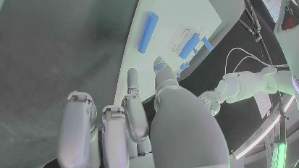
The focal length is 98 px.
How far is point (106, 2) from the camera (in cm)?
6.9
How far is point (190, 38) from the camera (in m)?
0.197
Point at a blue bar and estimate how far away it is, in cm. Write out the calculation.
Position in the image: (147, 32)
Opposite edges: (142, 53), (153, 13)
Span in the image = sqrt((153 - 142)^2 + (53 - 13)^2) = 41 px
True span: about 4.8 cm
Depth = focal length * true span / span in the image = 98 * 4.8 / 41 = 11.5 cm
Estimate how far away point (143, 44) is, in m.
0.128
